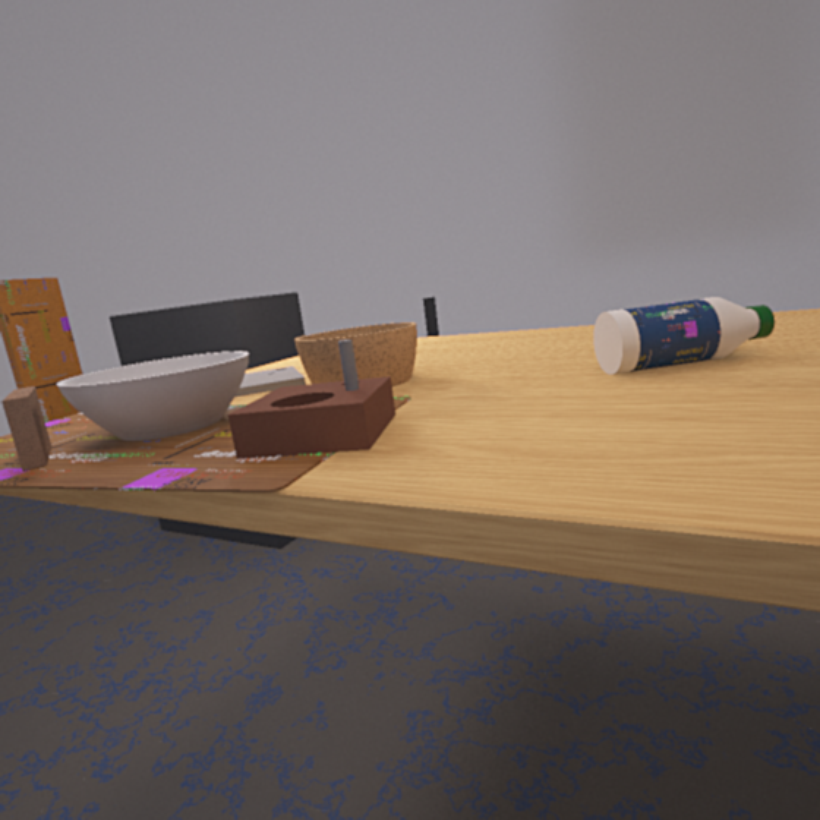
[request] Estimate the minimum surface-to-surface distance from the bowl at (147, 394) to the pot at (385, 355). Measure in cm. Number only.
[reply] 5.7
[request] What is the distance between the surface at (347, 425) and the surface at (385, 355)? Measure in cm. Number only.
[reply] 20.4
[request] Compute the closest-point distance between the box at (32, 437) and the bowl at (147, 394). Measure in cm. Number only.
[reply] 1.8
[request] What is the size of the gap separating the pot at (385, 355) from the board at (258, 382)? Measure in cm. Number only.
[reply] 2.5
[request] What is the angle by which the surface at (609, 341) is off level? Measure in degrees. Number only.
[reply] 90
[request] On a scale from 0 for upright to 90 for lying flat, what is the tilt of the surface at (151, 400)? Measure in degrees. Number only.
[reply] 28
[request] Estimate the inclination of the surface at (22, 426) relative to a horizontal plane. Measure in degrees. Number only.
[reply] 90
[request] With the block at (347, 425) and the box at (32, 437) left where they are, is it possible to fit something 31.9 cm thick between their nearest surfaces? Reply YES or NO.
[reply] NO.
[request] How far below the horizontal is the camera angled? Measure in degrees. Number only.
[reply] 13
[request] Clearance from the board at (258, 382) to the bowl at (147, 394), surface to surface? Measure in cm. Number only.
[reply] 6.2
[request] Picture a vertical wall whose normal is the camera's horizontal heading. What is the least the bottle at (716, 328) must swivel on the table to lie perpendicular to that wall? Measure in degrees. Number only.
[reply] 85
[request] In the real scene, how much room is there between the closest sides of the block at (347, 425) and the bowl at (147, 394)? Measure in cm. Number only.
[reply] 5.1
